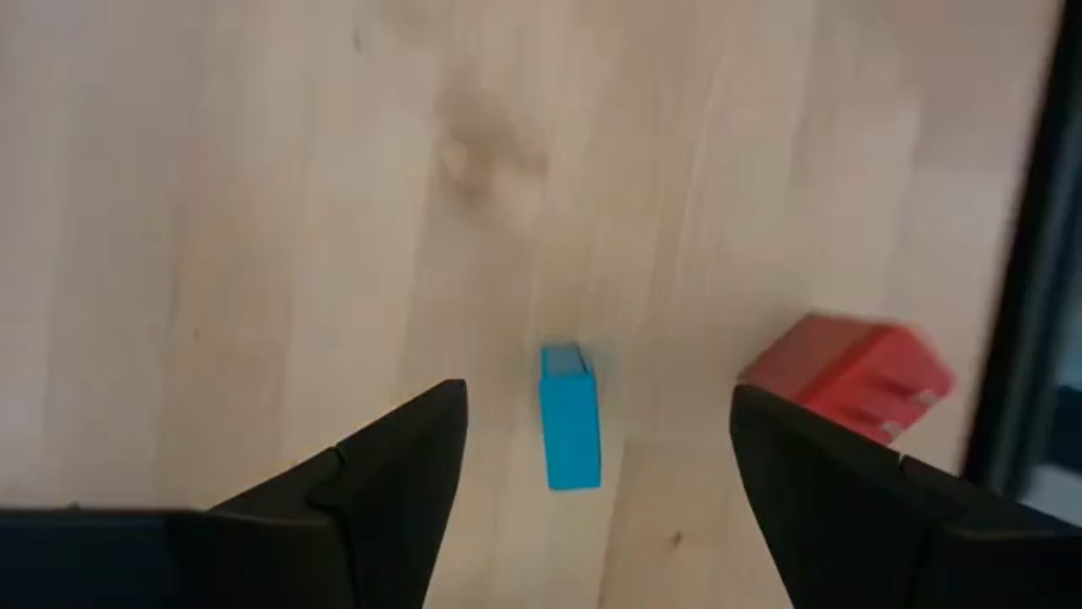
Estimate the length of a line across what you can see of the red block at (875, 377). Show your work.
True span ≈ 5.8 cm
Edge pixels: (780, 337), (936, 403)
Span in pixels = sqrt((936 - 780)^2 + (403 - 337)^2) = 169 px
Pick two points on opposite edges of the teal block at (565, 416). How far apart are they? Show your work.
True span ≈ 1.6 cm
Edge pixels: (542, 419), (599, 413)
Span in pixels = sqrt((599 - 542)^2 + (419 - 413)^2) = 57 px
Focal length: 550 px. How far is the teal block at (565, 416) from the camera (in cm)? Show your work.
Distance = focal length * true span / span in pixels = 550 * 1.6 / 57 = 15.4 cm
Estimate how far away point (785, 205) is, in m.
0.22
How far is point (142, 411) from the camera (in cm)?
21.7
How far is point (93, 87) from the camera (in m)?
0.21
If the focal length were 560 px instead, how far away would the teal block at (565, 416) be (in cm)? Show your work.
Distance = focal length * true span / span in pixels = 560 * 1.6 / 57 = 15.7 cm
